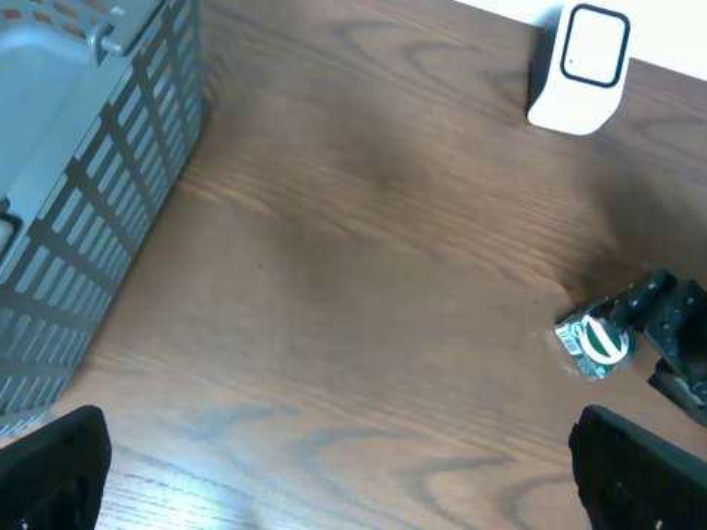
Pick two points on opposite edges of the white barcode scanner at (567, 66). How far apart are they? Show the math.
Real size ≈ 9.9 cm
Endpoints: (535, 59), (623, 78)
Size in the image = √((623 − 535)² + (78 − 59)²) = 90 px
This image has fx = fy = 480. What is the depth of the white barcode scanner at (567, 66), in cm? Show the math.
Depth = focal length × real size / size in the image = 480 × 9.9 / 90 = 52.8 cm
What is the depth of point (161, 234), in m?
0.488
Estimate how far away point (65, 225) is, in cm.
27.9
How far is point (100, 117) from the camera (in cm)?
26.2
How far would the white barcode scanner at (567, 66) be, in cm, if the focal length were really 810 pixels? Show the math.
Depth = focal length × real size / size in the image = 810 × 9.9 / 90 = 89.1 cm
